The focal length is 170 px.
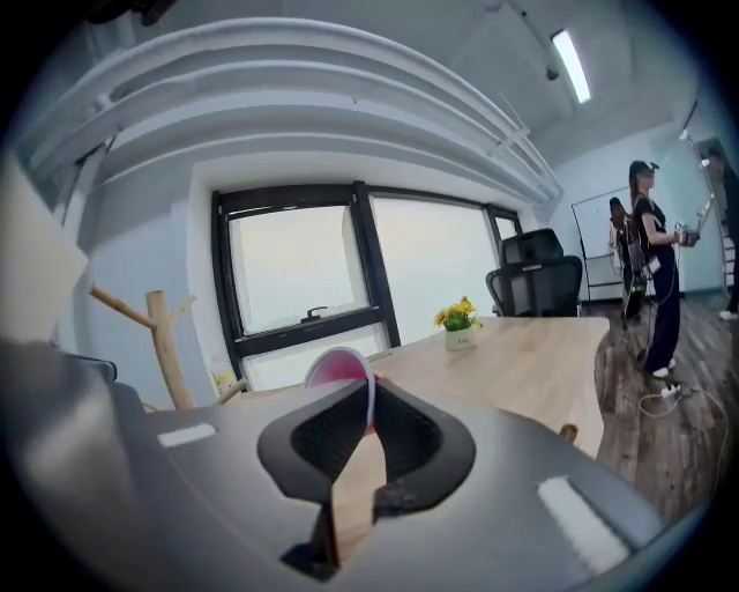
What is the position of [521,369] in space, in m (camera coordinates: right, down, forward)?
(0.414, 0.210, 0.373)

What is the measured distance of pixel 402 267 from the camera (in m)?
1.237

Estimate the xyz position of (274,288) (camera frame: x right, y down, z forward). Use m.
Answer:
(-0.567, -0.029, 0.933)

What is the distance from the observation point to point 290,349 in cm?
90.9

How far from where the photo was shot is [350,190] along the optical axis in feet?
3.563

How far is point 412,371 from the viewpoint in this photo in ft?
1.836

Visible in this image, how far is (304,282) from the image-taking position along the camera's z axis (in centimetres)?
100.2

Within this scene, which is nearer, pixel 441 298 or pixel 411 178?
pixel 411 178

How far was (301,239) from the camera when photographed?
1009 millimetres

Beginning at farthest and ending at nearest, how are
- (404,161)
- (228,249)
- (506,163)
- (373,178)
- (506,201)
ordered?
(506,201) → (506,163) → (373,178) → (404,161) → (228,249)

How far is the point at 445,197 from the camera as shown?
148.2cm

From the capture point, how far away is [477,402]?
324 millimetres

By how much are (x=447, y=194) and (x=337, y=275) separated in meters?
1.334

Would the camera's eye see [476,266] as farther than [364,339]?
Yes

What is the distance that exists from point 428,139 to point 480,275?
4.377ft

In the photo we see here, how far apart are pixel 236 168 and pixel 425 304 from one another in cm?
146.1

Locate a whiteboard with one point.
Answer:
(592, 237)

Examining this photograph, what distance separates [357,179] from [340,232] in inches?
15.40
